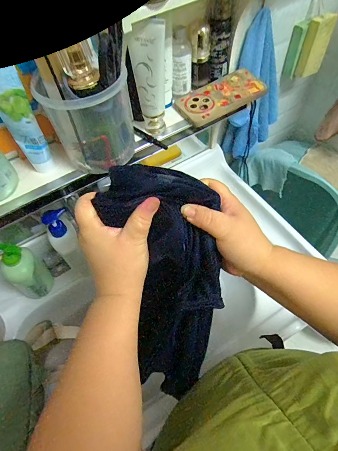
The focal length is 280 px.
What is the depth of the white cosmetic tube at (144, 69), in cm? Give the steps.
Opposite edges: (152, 18), (152, 134)
Real span ≈ 17.6 cm
Apparent span = 134 - 18 = 116 px
Distance = focal length * real span / apparent span = 280 * 17.6 / 116 = 42.5 cm
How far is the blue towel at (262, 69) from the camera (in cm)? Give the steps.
Opposite edges: (266, 7), (236, 159)
Real span ≈ 37.1 cm
Apparent span = sqrt((266 - 236)^2 + (159 - 7)^2) = 155 px
Distance = focal length * real span / apparent span = 280 * 37.1 / 155 = 67.0 cm
